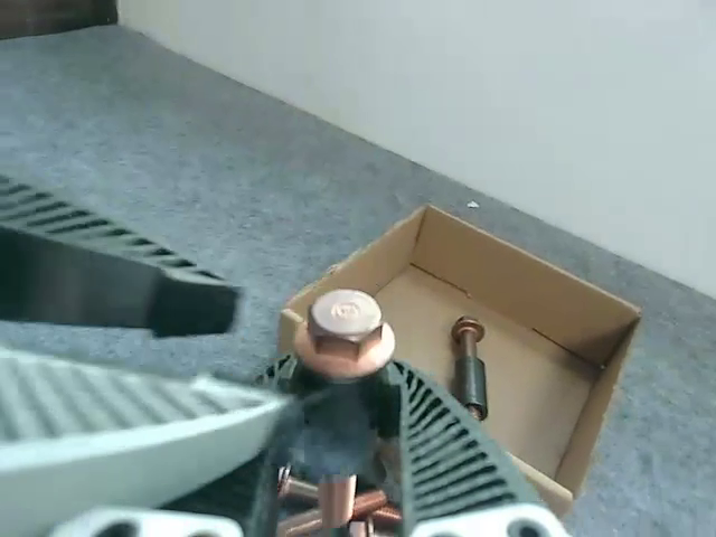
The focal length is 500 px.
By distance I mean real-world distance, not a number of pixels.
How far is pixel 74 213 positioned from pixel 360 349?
0.226 feet

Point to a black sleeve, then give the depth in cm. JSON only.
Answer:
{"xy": [332, 431], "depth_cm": 11.7}

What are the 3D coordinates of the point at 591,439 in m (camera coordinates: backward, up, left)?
(-0.235, -0.079, -0.103)

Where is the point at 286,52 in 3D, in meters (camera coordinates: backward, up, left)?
(-0.551, 0.236, 0.091)

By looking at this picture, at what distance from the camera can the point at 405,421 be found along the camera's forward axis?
0.100 m

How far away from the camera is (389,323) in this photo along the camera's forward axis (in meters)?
0.333

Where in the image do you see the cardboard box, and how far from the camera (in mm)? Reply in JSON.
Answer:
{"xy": [604, 392], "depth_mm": 274}

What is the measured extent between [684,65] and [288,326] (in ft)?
1.121

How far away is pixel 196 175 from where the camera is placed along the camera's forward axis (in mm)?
443

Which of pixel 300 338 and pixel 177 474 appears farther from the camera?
pixel 300 338

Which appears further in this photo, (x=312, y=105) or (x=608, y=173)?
(x=312, y=105)

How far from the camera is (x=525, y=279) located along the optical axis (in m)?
0.336

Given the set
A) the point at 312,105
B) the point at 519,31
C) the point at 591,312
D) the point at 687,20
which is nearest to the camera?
the point at 591,312

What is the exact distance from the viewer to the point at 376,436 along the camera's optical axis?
0.121 metres

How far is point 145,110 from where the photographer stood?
1.719 feet

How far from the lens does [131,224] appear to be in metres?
0.369

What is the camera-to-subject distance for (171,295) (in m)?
0.114

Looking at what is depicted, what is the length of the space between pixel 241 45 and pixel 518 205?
0.363 metres

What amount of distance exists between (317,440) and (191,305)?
43 mm

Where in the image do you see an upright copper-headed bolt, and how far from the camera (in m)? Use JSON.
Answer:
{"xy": [346, 328], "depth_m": 0.107}
